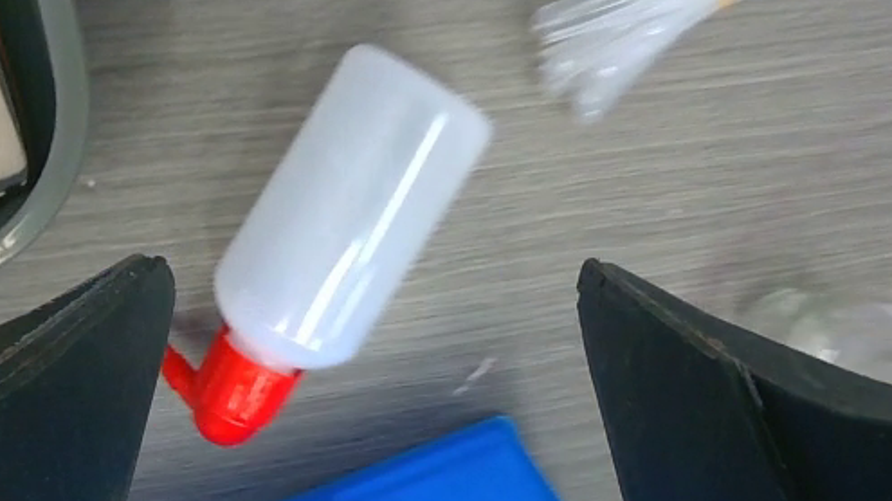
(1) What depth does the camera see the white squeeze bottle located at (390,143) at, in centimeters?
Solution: I'd say 22.7 centimeters.
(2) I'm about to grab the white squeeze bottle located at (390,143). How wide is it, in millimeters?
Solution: The white squeeze bottle located at (390,143): about 56 millimeters.
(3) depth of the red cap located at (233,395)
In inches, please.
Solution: It's 9.6 inches away.
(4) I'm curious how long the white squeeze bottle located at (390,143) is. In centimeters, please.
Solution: That's around 14.7 centimeters.
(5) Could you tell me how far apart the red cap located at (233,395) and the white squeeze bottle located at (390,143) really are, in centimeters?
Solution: Around 10.4 centimeters, point to point.
